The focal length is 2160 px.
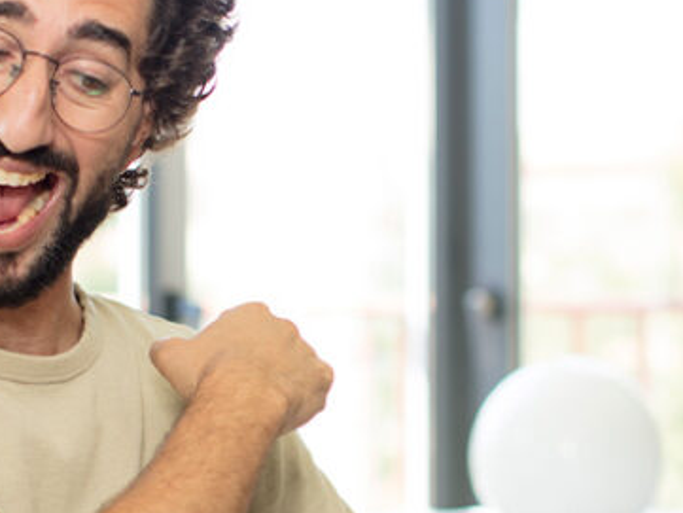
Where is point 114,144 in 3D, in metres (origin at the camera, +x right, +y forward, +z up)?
(-0.16, 1.53, 0.08)

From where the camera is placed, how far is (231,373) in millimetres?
1441

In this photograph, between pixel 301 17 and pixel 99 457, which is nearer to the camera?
pixel 99 457

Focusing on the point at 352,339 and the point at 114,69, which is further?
the point at 352,339

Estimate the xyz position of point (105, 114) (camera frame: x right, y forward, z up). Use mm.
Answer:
(-166, 1515, 99)

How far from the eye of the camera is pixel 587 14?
4.13 metres

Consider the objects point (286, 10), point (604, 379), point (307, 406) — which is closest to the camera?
point (307, 406)

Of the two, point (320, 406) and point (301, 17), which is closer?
point (320, 406)

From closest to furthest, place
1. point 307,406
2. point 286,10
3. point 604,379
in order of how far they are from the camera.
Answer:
point 307,406 < point 604,379 < point 286,10

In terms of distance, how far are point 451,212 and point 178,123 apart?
2.52 m

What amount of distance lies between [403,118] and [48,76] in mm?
2762

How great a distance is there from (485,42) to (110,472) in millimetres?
2804

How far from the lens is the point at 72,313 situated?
62.1 inches

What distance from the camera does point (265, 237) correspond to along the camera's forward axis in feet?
13.6

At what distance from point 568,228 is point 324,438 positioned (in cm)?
66

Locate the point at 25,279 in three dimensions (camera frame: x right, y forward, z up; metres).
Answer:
(-0.22, 1.48, -0.02)

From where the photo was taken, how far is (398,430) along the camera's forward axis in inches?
168

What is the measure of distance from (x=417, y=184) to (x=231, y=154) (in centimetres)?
42

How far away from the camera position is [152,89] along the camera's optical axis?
1.57 metres

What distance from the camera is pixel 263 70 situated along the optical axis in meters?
4.09

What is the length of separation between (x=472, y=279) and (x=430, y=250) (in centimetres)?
10

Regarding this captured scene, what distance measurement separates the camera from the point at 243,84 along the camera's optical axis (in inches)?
160

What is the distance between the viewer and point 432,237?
4.17 m
